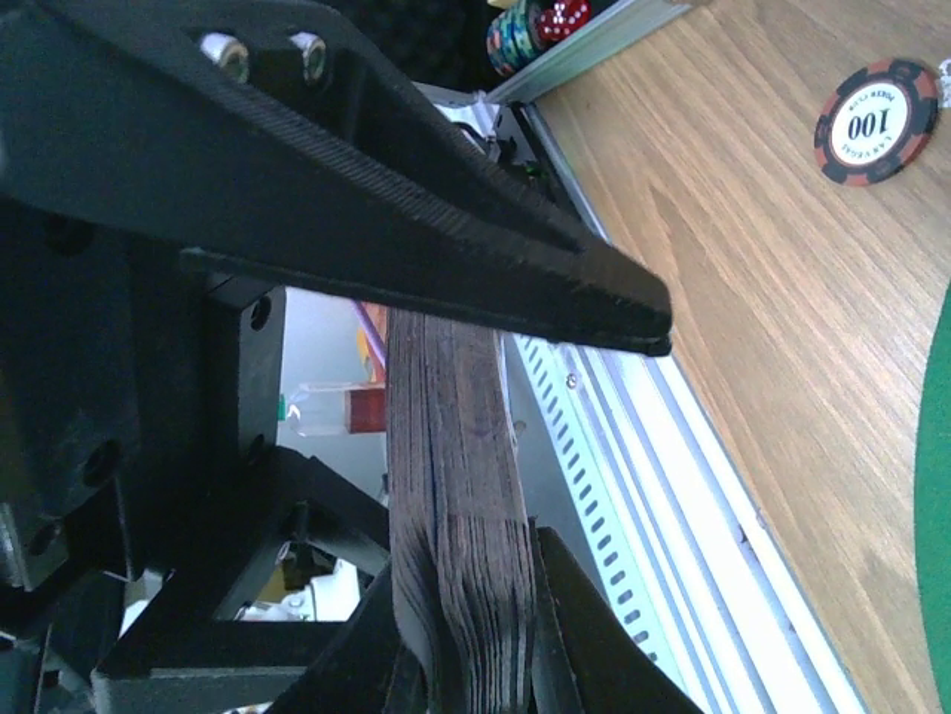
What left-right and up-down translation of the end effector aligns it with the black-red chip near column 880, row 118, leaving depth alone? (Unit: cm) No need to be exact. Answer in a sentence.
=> Aiming the tool tip at the black-red chip near column 880, row 118 without moving forward requires 13 centimetres right and 6 centimetres up.
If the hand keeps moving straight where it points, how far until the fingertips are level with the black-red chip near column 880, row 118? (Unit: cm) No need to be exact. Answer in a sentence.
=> The black-red chip near column 880, row 118 lies ahead of the gripper tips, along the gripper axis, by 14 centimetres.
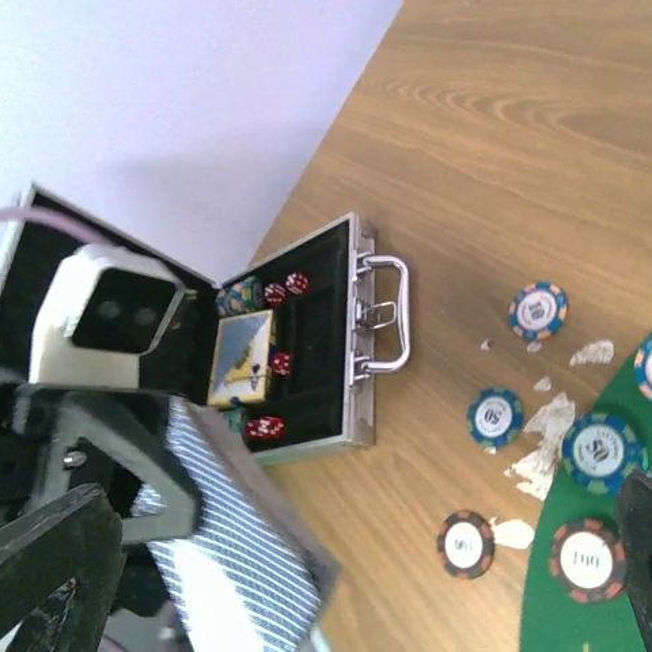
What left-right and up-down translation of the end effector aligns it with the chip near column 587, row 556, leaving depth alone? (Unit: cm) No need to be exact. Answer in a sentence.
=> Aiming the tool tip at the chip near column 587, row 556 without moving forward requires 11 centimetres right and 15 centimetres down.
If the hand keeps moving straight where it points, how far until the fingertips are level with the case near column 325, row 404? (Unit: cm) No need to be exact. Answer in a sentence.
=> The case near column 325, row 404 lies ahead of the gripper tips, along the gripper axis, by 29 centimetres.
